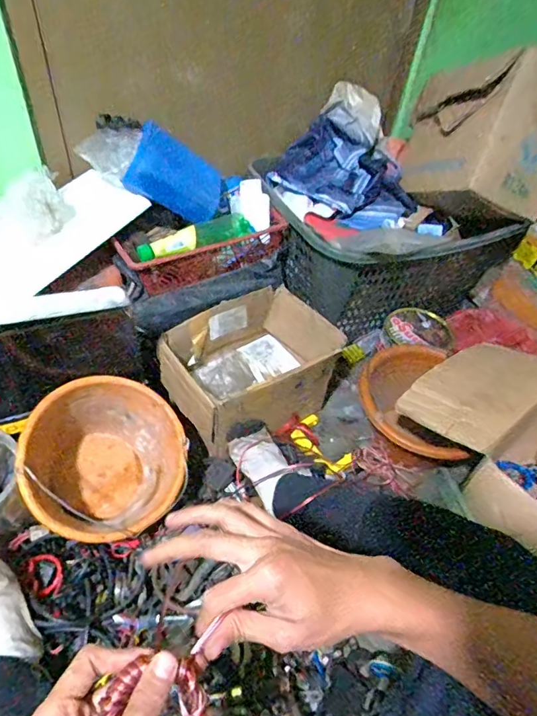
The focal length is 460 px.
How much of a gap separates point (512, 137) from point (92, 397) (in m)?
0.898

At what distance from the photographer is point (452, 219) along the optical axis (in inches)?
39.65

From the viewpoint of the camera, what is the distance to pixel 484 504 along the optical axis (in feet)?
2.197

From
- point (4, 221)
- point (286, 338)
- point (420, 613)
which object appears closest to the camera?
point (420, 613)

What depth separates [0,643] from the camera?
56.3 cm

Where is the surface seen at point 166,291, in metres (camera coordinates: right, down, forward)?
(-0.198, -0.129, 0.890)

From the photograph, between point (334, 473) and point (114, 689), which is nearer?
point (114, 689)

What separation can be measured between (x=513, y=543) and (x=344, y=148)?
2.827 ft

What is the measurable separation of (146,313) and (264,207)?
1.092 feet

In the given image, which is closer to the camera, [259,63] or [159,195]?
[159,195]

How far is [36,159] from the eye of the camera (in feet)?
2.772

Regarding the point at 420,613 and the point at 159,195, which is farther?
the point at 159,195

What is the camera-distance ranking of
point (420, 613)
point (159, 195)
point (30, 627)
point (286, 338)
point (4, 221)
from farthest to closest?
point (286, 338) > point (159, 195) > point (4, 221) > point (30, 627) > point (420, 613)

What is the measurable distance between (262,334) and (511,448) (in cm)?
56.7

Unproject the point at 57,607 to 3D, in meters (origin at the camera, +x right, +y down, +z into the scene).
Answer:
(-0.298, 0.352, 0.628)

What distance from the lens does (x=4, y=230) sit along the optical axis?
768 millimetres

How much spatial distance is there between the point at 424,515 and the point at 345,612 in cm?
46.7

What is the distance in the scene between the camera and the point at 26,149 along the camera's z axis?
2.726 feet

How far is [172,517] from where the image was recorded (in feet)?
1.189

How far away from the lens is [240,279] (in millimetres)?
943

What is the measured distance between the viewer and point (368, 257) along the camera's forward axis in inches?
34.13

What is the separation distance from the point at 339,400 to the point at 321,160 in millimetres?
556

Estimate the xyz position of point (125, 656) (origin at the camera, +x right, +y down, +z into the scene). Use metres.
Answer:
(-0.092, 0.193, 0.288)
